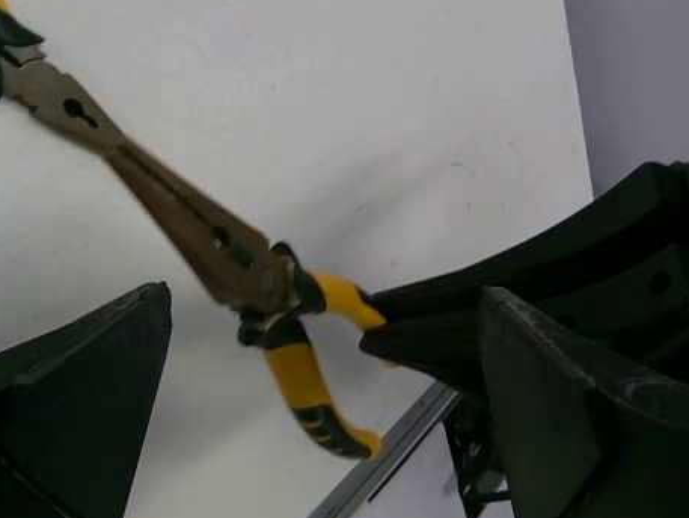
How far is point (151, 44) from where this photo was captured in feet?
0.892

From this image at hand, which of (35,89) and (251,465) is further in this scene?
(251,465)

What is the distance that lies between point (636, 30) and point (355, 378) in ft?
1.513

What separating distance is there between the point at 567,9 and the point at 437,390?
0.423m

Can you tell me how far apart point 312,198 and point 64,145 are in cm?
14.5

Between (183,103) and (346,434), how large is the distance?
0.176 metres

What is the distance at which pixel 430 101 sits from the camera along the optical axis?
1.403ft

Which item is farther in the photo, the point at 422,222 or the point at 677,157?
the point at 677,157

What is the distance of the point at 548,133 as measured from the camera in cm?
56.3

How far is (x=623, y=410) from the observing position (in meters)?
0.072

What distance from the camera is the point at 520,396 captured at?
11.3 centimetres

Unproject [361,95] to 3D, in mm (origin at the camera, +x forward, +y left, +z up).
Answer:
(375, -11, 104)

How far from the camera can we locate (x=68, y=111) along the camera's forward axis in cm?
24.5

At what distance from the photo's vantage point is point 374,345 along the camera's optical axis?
0.235 meters

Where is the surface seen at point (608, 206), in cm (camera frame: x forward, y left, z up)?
(20.0, -8.9, 1.8)

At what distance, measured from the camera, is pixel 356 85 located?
0.371m

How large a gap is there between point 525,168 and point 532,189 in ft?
0.080

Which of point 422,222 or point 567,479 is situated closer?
point 567,479

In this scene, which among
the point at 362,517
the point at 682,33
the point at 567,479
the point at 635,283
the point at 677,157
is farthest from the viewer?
the point at 677,157

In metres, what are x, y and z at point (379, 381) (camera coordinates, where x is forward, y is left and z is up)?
(0.411, -0.024, -0.083)

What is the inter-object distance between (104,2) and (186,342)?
16.3cm

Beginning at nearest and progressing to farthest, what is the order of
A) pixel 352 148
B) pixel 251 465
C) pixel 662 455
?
pixel 662 455 → pixel 251 465 → pixel 352 148

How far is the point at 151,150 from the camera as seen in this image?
0.277 m
